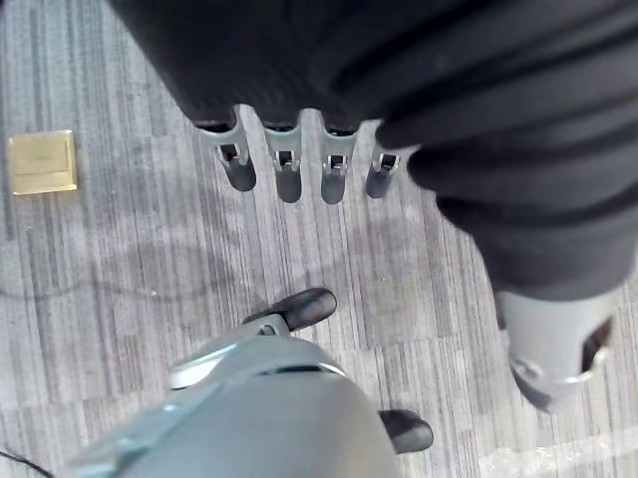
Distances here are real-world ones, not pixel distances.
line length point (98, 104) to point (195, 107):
66.6 centimetres
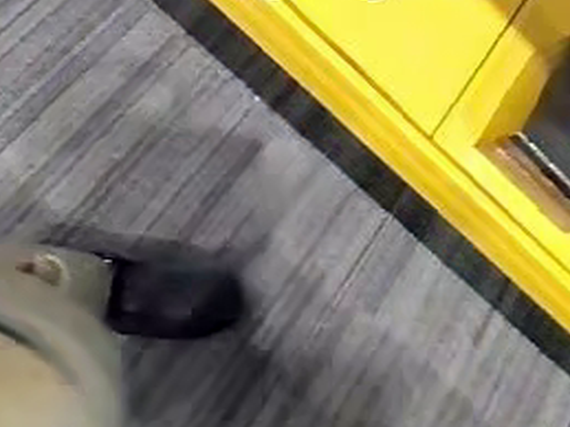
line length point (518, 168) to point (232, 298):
29.0 centimetres
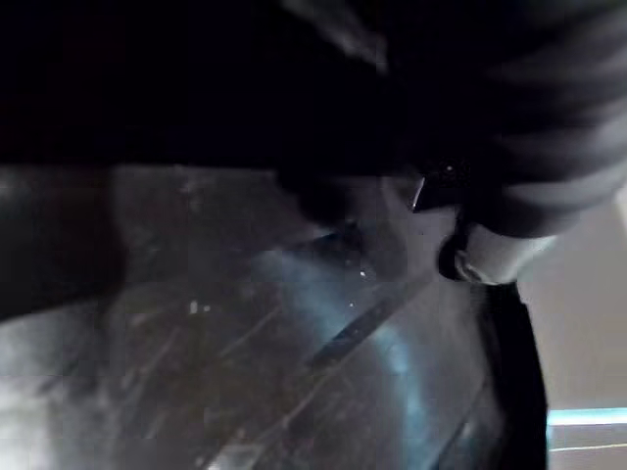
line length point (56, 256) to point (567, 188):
9.1 centimetres
